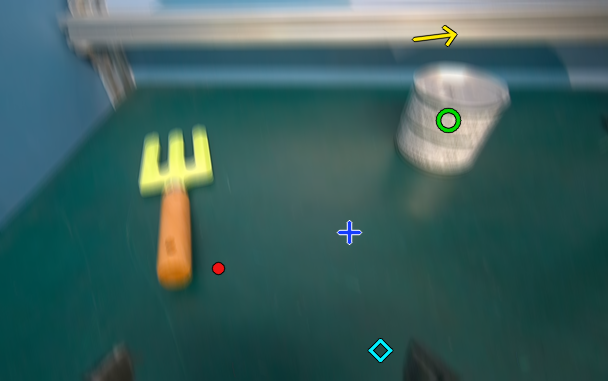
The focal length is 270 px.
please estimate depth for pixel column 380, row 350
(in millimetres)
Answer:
170mm
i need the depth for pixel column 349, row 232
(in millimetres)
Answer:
224mm
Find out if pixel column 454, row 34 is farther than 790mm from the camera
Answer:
No
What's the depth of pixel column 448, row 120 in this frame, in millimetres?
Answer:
239mm
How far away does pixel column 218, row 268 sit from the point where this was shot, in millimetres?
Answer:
196mm
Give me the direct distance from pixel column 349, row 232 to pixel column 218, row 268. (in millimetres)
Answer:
105mm
